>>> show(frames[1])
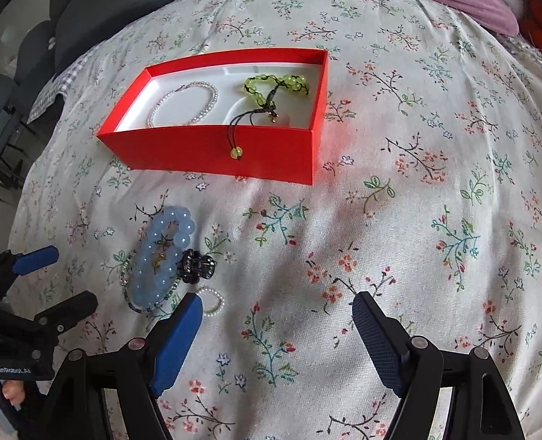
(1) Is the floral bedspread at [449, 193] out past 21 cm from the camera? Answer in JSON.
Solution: {"estimate": false}
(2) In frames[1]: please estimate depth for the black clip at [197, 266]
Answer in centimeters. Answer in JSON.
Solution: {"estimate_cm": 14.8}
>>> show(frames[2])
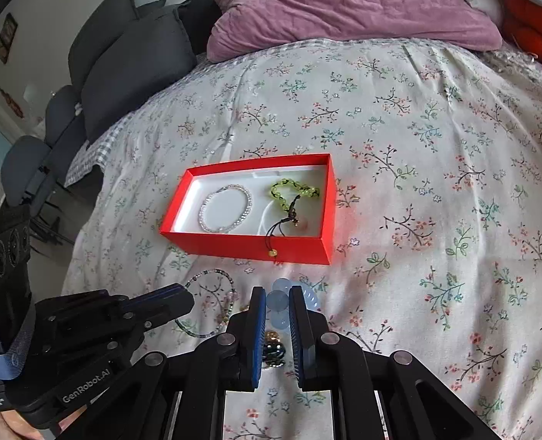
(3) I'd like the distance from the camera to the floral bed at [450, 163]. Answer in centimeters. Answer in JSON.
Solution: {"estimate_cm": 21.3}
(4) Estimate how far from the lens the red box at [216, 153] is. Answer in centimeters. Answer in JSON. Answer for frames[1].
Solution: {"estimate_cm": 15.2}
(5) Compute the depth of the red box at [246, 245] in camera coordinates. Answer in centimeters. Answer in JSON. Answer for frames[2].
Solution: {"estimate_cm": 21.8}
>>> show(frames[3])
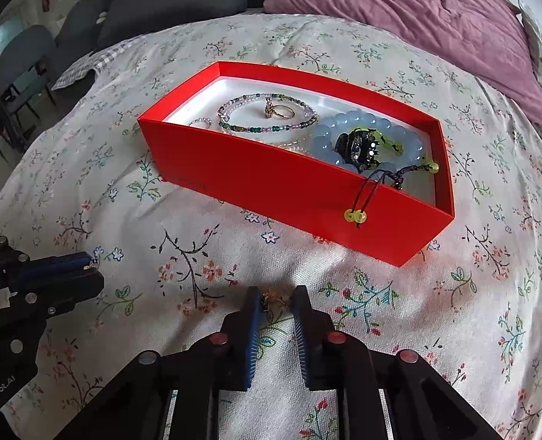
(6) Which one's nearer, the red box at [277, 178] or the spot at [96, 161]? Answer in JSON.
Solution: {"estimate": "red box at [277, 178]"}
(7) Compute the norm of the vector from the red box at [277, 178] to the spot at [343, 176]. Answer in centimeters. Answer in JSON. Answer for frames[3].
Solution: {"estimate_cm": 3.3}
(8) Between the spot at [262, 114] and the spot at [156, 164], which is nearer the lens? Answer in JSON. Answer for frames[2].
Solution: {"estimate": "spot at [262, 114]"}
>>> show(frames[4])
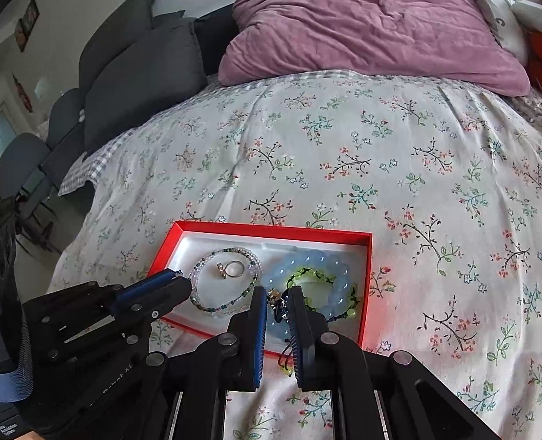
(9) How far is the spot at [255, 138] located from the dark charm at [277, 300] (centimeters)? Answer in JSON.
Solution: {"estimate_cm": 24.5}
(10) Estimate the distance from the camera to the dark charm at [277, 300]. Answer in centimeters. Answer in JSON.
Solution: {"estimate_cm": 15.6}
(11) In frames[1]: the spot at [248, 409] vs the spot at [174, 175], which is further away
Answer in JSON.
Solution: {"estimate": "spot at [174, 175]"}
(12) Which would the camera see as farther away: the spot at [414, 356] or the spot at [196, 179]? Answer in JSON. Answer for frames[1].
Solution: {"estimate": "spot at [196, 179]"}
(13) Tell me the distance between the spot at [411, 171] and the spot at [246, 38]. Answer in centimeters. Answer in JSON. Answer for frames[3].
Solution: {"estimate_cm": 33.3}
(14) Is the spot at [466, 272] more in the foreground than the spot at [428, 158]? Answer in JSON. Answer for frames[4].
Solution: {"estimate": true}
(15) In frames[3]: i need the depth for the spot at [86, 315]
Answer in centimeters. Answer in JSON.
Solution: {"estimate_cm": 10.6}
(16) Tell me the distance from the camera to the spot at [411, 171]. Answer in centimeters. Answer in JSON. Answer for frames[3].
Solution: {"estimate_cm": 11.0}
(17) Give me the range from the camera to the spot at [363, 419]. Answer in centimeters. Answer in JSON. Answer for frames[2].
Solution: {"estimate_cm": 3.9}
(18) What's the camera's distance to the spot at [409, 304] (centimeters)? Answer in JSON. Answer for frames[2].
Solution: {"estimate_cm": 16.8}
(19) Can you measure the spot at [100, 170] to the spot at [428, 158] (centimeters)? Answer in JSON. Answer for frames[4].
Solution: {"estimate_cm": 82.6}
